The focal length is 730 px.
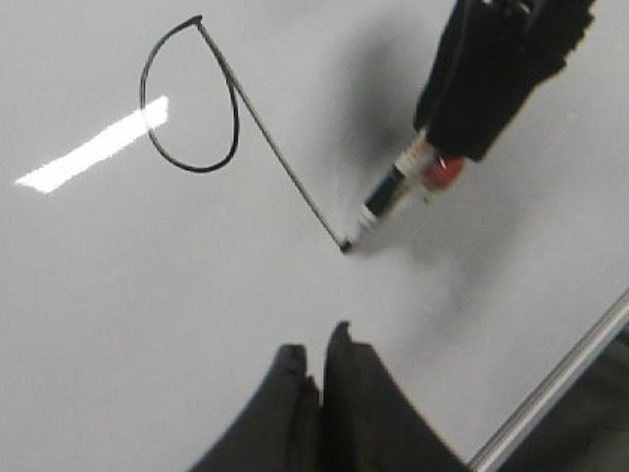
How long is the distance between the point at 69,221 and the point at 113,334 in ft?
0.196

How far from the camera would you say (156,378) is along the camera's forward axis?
37.4 centimetres

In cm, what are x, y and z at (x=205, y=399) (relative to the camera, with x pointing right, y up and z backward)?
(-5.6, -8.5, -38.4)

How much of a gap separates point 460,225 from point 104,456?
0.243 metres

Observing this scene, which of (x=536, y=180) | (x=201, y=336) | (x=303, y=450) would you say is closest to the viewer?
(x=303, y=450)

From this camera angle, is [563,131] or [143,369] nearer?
[143,369]

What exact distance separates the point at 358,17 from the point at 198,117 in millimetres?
119

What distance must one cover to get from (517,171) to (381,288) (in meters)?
0.126

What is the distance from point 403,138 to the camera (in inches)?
17.60

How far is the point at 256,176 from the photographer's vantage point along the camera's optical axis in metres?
0.406

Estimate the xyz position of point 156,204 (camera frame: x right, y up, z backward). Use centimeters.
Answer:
(-8.2, 1.6, -38.1)

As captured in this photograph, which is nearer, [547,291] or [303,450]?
[303,450]

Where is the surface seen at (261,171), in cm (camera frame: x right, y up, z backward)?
(-2.9, 3.6, -40.7)

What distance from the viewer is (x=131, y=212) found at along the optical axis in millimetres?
375

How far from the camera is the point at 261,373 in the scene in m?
0.398

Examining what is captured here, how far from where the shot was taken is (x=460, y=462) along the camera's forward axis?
87mm

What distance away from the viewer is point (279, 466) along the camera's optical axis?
8.5 centimetres

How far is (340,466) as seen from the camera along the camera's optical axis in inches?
3.92

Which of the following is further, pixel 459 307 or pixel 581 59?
pixel 581 59

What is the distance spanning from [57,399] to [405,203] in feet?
0.722

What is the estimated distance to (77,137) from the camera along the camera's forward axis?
0.365 m

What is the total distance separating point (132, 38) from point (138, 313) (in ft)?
0.464

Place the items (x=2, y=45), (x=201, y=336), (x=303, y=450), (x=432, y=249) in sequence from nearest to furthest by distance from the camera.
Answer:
(x=303, y=450) → (x=2, y=45) → (x=201, y=336) → (x=432, y=249)
